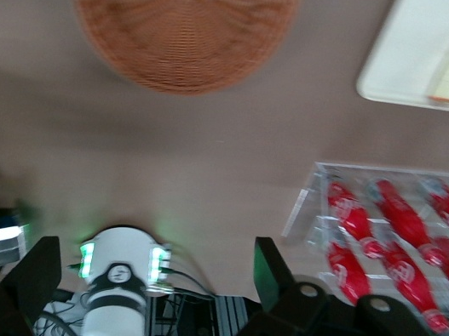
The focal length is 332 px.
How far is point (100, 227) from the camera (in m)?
0.740
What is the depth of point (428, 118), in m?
0.611
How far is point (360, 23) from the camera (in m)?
0.511
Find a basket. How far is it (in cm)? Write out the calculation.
Pixel: (186, 1)
Edges: (77, 11), (295, 11)
Apparent size = 295 - 77 = 218 px
Actual size: about 28.8 cm
Depth = focal length * actual size / apparent size = 332 * 28.8 / 218 = 43.9 cm
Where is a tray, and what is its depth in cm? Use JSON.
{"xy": [412, 47], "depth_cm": 53.2}
